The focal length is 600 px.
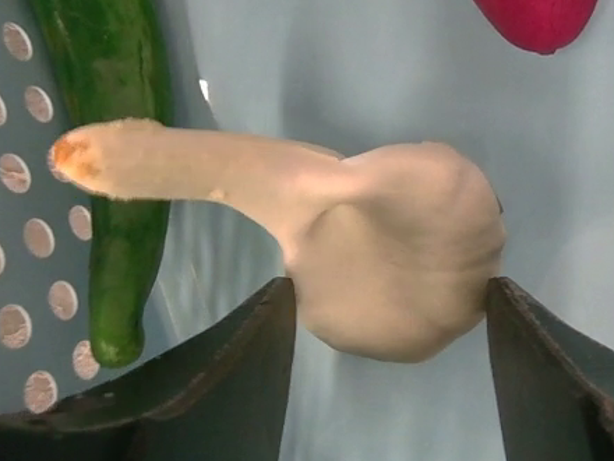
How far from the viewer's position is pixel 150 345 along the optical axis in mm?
174

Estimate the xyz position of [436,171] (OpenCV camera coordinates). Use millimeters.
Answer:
(28, -13, 128)

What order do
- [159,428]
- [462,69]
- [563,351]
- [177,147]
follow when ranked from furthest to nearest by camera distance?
1. [462,69]
2. [177,147]
3. [563,351]
4. [159,428]

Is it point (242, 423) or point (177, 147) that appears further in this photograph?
point (177, 147)

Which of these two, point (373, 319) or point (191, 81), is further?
point (191, 81)

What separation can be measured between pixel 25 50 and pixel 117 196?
0.048 meters

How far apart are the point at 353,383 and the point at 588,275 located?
7.4cm

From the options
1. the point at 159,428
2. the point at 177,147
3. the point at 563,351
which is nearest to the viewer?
the point at 159,428

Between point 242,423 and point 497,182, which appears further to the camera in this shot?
point 497,182

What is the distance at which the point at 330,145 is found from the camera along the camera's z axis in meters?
0.163

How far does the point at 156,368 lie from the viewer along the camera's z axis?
0.309ft

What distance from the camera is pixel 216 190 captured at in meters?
0.134

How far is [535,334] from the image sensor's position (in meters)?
0.098

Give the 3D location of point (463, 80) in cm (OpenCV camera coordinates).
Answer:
(4.1, -3.9, 15.2)

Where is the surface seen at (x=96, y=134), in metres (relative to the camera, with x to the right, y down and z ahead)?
(-0.042, -0.020, 0.130)

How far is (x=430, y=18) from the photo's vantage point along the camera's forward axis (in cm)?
15.0

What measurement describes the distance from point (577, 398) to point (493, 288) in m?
0.060

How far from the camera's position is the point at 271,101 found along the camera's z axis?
0.536 feet

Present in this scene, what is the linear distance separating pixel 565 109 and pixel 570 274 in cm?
4.5

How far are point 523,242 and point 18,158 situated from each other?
0.408 ft

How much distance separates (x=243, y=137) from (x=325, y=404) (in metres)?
0.087

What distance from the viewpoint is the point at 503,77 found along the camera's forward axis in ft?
0.493

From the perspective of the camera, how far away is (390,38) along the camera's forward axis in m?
0.154
